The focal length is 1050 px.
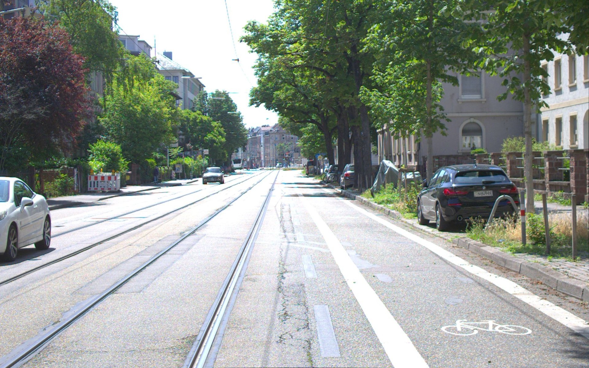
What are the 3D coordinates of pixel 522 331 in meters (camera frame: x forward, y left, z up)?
(9.07, -1.98, -1.30)

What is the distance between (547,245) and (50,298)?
8.00 meters

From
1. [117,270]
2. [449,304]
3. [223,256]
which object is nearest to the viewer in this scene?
[449,304]

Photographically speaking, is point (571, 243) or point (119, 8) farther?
point (119, 8)

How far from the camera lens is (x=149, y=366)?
7.56 m

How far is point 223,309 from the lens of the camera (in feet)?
35.0

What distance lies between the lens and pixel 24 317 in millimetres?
10044

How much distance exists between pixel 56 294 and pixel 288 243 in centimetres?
737

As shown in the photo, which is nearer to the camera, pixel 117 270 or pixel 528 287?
pixel 528 287

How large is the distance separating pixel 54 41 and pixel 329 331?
133 feet

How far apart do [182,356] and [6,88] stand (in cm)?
4045

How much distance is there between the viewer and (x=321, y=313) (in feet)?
33.0

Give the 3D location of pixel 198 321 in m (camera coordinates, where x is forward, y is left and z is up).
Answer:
(9.67, 0.87, -1.29)

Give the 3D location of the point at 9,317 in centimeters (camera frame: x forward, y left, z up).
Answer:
(1004, 270, -130)

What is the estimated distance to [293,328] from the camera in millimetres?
9187

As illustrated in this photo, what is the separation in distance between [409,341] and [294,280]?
448 cm

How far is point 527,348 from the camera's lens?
8311 mm

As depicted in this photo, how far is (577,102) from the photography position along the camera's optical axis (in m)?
52.2

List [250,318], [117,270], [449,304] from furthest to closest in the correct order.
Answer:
[117,270] > [449,304] > [250,318]

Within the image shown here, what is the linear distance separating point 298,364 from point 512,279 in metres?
5.88

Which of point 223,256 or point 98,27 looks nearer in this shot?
point 223,256

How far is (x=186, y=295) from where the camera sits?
463 inches

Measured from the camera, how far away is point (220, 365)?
7628mm
